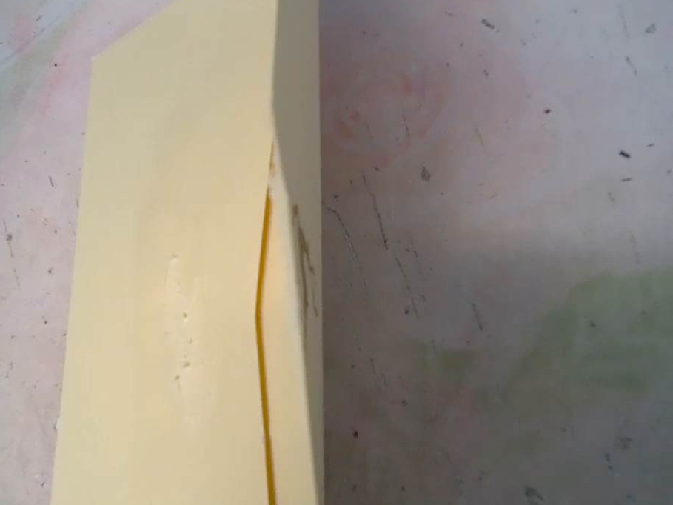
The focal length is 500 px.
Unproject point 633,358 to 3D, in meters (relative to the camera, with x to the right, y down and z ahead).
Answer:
(0.075, 0.026, 0.129)

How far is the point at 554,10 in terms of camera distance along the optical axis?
15.9 cm

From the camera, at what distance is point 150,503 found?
0.463 ft

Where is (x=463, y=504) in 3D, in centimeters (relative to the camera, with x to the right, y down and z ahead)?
(3.3, 6.2, 12.9)

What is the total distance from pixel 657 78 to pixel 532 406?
9.2cm

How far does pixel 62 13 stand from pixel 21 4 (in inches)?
1.03

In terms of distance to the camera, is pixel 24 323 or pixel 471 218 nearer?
pixel 471 218

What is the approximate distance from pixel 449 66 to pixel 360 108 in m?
0.03

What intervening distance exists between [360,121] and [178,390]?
9.8cm

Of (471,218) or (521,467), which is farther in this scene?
(471,218)

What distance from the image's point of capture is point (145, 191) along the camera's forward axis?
17.2 cm

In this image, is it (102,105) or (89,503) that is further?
(102,105)

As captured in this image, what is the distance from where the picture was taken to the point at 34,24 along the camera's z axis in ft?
0.73

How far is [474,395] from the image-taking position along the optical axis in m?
0.14

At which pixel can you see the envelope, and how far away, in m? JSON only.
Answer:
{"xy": [163, 363], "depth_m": 0.151}

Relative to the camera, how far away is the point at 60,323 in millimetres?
177

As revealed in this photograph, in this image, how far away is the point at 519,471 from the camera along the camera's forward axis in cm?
12.8

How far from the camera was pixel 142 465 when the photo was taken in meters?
0.15
